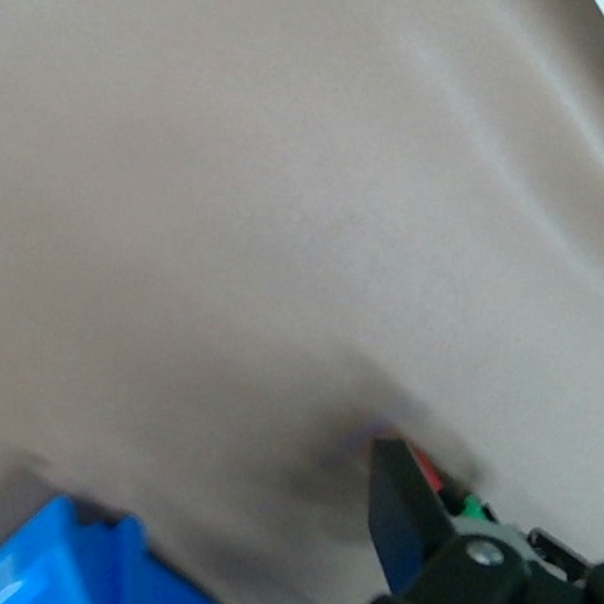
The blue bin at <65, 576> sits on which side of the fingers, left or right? Left
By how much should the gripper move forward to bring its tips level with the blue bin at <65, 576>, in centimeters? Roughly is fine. 25 centimeters
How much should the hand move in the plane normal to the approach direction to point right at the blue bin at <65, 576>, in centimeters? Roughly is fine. 8 centimeters to the left, then 18 centimeters down
